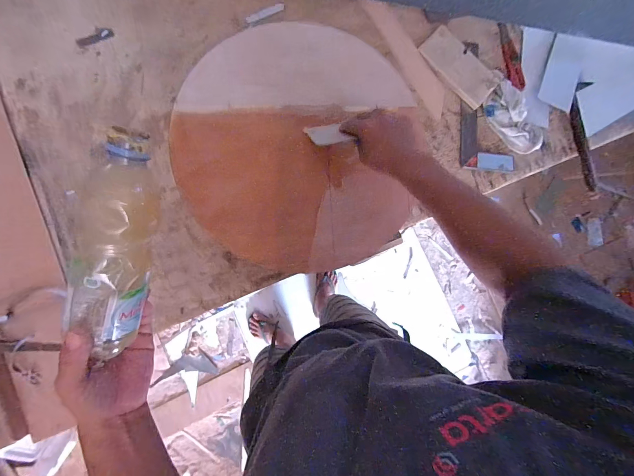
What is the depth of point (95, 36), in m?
0.56
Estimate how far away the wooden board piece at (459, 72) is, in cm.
63.7
